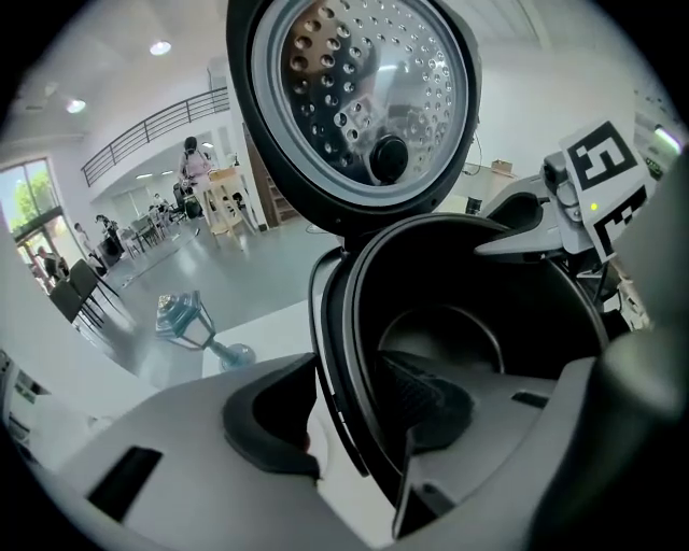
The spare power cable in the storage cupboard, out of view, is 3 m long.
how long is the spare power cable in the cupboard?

The spare power cable is 3 m long.

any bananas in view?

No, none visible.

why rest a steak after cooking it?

So it keeps its juices

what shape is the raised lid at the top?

The raised lid is round.

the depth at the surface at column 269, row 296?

1206 mm

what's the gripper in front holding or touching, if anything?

The black pot's side wall

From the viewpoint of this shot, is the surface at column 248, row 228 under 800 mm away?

no

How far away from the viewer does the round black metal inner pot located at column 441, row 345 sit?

164 mm

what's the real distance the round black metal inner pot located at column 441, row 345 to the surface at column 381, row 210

169 mm

